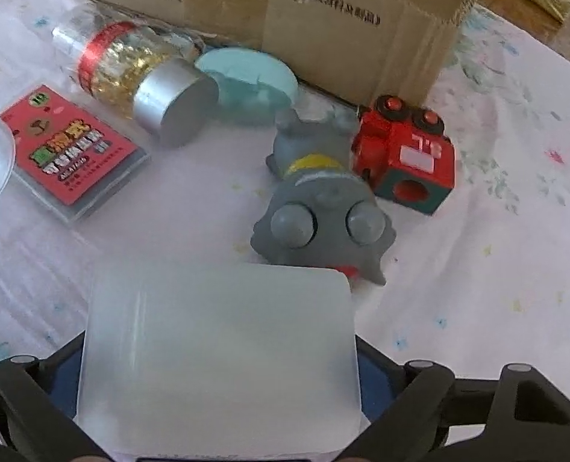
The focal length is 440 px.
nearer item, the point at (561, 50) vs the point at (159, 210): point at (159, 210)
d(the point at (546, 219), the point at (467, 355)) (centimetres): 11.4
3D dist the point at (405, 453) to the point at (159, 210) (centimetres): 15.8
